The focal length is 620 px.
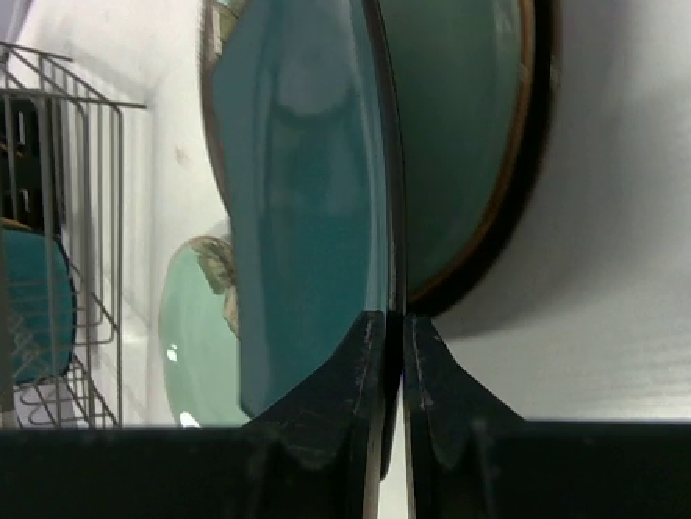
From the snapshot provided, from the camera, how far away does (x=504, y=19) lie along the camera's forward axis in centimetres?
17.2

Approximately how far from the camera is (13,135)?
0.629 meters

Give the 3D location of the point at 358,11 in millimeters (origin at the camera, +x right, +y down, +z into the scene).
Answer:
(3, -59, 145)

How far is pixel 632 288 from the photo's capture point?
0.621 ft

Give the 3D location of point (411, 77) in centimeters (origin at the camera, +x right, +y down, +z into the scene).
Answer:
(2.3, -6.4, 21.2)

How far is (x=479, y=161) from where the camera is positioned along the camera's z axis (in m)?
0.189

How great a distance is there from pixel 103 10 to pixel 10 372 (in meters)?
0.292

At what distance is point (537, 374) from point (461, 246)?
2.43 inches

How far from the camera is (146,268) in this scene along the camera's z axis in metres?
0.528

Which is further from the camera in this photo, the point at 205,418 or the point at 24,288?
the point at 24,288

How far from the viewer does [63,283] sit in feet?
2.072

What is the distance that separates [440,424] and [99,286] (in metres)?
0.610

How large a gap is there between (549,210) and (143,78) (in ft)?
1.187

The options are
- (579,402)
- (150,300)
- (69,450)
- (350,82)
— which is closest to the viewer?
(69,450)

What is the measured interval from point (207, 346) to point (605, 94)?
323 millimetres

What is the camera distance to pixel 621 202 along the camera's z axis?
0.187 metres

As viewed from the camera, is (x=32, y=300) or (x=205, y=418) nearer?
(x=205, y=418)

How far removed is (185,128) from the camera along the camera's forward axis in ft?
1.402

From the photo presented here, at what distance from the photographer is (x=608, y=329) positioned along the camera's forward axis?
19.8 centimetres

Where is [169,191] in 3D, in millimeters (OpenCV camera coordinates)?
(-129, -51, 464)

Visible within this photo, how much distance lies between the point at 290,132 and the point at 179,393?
13.21 inches

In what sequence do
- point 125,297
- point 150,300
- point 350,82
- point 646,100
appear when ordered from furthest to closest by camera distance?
point 125,297, point 150,300, point 646,100, point 350,82

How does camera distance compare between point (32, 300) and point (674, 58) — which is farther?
point (32, 300)
